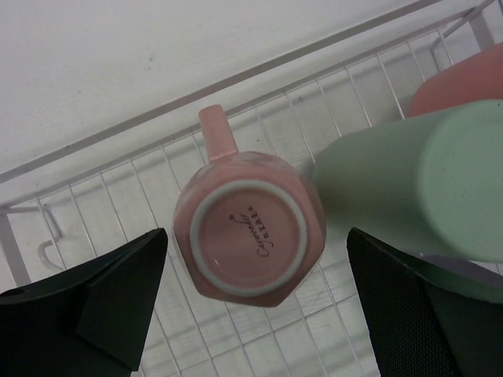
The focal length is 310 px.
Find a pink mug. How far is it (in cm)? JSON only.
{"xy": [250, 236], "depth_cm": 12.6}
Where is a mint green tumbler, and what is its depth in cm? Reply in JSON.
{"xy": [409, 189], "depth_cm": 11.7}
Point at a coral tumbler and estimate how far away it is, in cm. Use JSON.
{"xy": [464, 78], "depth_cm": 19.1}
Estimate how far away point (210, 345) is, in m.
0.281
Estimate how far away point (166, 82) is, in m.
0.281
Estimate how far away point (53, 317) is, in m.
0.069
